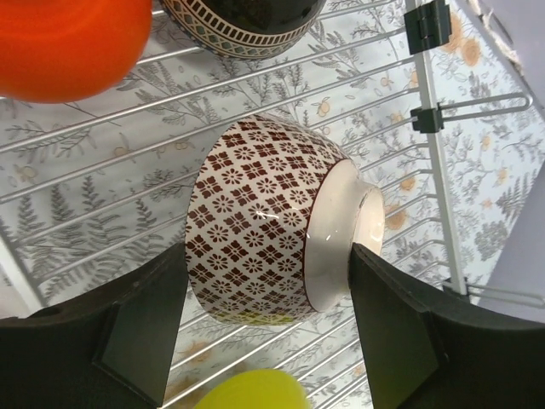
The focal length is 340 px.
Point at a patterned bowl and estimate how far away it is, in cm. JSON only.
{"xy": [265, 205], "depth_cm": 12.4}
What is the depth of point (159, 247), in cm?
25.4
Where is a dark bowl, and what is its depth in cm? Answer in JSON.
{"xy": [243, 20], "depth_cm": 17.4}
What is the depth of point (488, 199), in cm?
41.8
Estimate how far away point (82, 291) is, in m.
0.235
